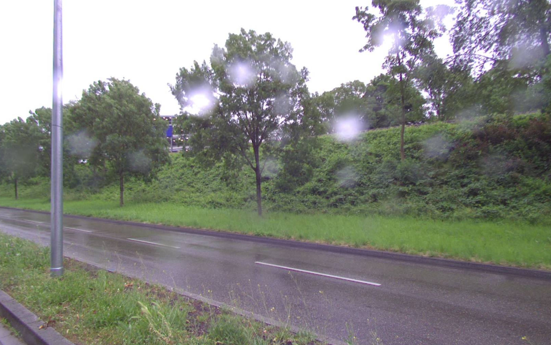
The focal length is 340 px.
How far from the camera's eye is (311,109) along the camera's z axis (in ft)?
52.6

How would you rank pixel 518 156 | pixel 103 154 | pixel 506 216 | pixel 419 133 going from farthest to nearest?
1. pixel 103 154
2. pixel 419 133
3. pixel 518 156
4. pixel 506 216

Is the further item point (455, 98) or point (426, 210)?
point (455, 98)

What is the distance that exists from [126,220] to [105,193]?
21806mm

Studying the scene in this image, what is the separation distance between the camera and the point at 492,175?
1706cm

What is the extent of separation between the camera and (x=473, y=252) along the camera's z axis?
8.36 metres

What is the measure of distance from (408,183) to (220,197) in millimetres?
13117

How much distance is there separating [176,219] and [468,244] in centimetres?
1278

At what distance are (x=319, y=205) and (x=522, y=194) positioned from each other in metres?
9.21

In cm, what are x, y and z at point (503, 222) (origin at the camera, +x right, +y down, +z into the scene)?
(836, 180, 1294)

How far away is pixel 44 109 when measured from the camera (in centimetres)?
3550

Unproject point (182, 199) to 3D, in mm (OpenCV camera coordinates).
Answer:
(-6980, 2016, 25186)

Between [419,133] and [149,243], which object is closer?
[149,243]

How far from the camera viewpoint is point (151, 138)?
2555 cm

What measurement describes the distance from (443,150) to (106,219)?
19623 millimetres

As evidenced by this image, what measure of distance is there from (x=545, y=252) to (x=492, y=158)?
10.9m

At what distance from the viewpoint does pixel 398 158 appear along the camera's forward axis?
70.4 feet

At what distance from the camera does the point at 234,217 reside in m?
18.6

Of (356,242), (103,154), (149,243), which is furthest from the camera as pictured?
(103,154)

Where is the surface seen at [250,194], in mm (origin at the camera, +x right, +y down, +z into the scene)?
(-1702, 1481, 22981)

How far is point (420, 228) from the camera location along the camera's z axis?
12.8 metres

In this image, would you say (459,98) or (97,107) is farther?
(97,107)

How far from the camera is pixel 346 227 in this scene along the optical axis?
1205 cm
